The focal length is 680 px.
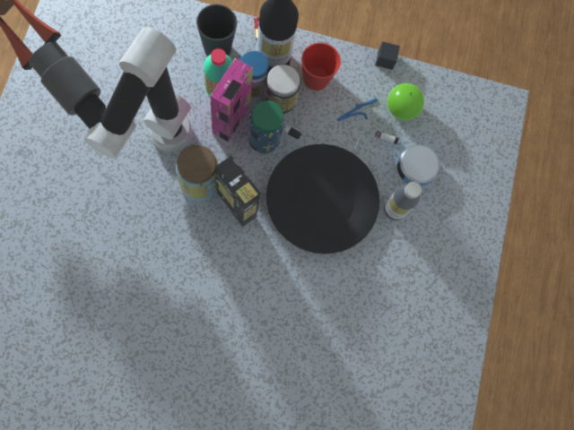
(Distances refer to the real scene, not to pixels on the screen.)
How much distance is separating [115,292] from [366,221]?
0.525 metres

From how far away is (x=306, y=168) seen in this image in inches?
56.37

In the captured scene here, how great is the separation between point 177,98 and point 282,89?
0.696 ft

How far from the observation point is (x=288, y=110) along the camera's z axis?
4.762 ft

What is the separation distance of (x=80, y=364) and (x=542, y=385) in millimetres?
1643

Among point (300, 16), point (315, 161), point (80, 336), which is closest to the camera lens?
point (80, 336)

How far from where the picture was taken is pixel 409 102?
1421 millimetres

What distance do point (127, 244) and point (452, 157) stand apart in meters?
0.712

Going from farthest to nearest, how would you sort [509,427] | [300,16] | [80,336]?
1. [300,16]
2. [509,427]
3. [80,336]

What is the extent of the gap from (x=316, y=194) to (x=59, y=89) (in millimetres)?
544

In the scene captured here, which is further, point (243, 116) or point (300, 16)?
point (300, 16)

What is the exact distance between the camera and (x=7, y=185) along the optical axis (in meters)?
1.375

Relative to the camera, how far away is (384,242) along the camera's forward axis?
141.2 cm

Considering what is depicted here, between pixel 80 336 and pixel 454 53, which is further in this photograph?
pixel 454 53

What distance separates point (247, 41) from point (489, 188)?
24.30 inches

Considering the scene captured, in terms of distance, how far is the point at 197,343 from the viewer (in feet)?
4.355

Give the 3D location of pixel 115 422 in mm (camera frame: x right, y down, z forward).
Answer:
(-323, 390, 1277)

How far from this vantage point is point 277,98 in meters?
1.385

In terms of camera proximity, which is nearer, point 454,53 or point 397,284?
point 397,284

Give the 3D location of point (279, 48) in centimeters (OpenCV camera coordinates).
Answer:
(-1.5, -33.6, 137.3)

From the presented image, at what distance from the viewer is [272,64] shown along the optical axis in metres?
1.436

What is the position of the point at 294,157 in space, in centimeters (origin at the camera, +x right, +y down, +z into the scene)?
(1.6, -12.1, 142.4)

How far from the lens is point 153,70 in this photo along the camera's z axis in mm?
1100
